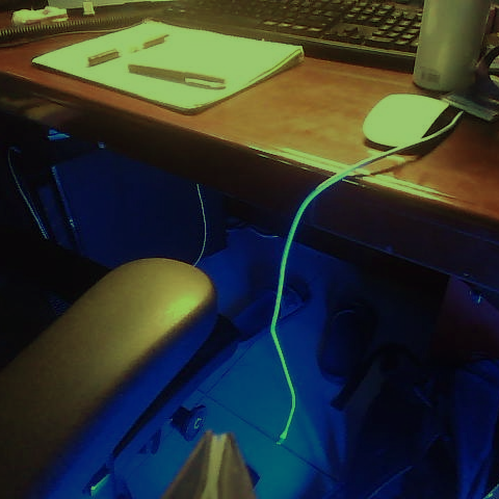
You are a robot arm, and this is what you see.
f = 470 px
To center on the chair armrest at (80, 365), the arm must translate left.
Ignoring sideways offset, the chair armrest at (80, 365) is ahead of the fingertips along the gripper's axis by 16.6 centimeters.
